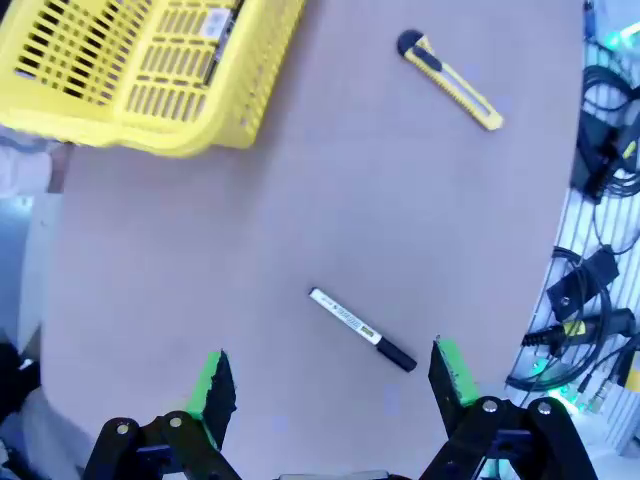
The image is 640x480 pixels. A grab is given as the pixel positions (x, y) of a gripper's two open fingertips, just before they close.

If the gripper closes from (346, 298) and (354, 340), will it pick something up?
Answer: No

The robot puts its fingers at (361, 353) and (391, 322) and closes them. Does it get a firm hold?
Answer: Yes

